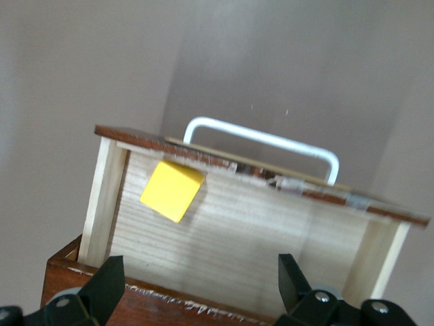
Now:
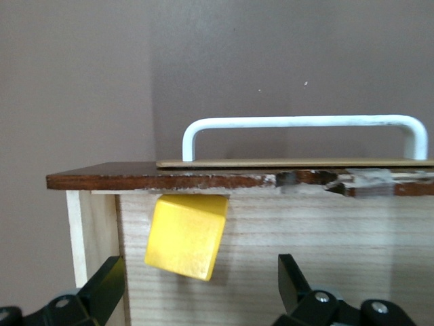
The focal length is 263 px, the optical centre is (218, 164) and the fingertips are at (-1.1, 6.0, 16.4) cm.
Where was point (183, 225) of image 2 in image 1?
[171, 184]
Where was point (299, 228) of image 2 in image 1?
[247, 210]
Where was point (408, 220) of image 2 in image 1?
[319, 224]
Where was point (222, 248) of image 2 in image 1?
[191, 209]
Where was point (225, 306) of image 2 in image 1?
[182, 251]
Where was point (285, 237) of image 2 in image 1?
[236, 213]
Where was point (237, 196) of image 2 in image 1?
[212, 176]
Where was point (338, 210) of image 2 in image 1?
[276, 204]
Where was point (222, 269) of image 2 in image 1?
[187, 224]
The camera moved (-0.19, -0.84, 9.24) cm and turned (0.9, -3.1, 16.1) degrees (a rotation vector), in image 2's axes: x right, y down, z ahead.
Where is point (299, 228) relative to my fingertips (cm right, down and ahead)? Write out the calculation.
Match in image 1: (247, 210)
Lens distortion: small
Corrected for the turn = (247, 210) rotated by (-0.9, 3.1, -16.1) degrees = (274, 203)
Shift in x = 274 - 299 = -25 px
Pixels from centre = 274 - 218 = 56 px
Depth = (focal length * move right - pixels from centre * move ahead) / shift = (263 * (-0.19) - 56 * 9.24) / (-25) = (-49.97 - 517.44) / (-25) = -567.41 / (-25) = 22.7 cm
Right of the camera = (x - centre x) * depth / focal length = (299 - 218) * 22.7 / 263 = 7.0 cm
Down from the camera = (y - centre y) * depth / focal length = (228 - 164) * 22.7 / 263 = 5.5 cm
From the fingertips = (right, down, depth) - fingertips = (7.0, 5.5, 22.7) - (-1.1, 6.0, 16.4) = (8.1, -0.5, 6.3) cm
If I closed now, would that point be between the fingertips? no
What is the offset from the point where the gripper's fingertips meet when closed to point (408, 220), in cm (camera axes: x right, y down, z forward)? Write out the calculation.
Match in image 1: (319, 224)
Lens distortion: small
Corrected for the turn = (319, 224) rotated by (-0.9, 3.1, -16.1) degrees = (350, 197)
Shift in x = 350 - 408 = -58 px
Pixels from centre = 350 - 218 = 132 px
Depth = (focal length * move right - pixels from centre * move ahead) / shift = (263 * (-0.19) - 132 * 9.24) / (-58) = (-49.97 - 1219.68) / (-58) = -1269.65 / (-58) = 21.9 cm
Right of the camera: about 16.0 cm
Down from the camera: about 4.7 cm
From the fingertips = (right, down, depth) - fingertips = (16.0, 4.7, 21.9) - (-1.1, 6.0, 16.4) = (17.1, -1.3, 5.5) cm
If I closed now, would that point be between the fingertips? no
